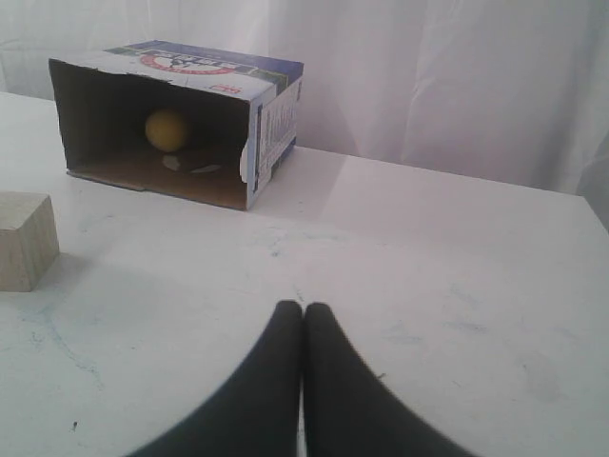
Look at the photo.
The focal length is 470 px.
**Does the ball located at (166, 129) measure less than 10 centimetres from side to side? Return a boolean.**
true

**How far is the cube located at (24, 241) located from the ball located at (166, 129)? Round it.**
33 centimetres

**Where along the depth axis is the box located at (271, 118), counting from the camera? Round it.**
57 centimetres

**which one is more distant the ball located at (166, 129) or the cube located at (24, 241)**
the ball

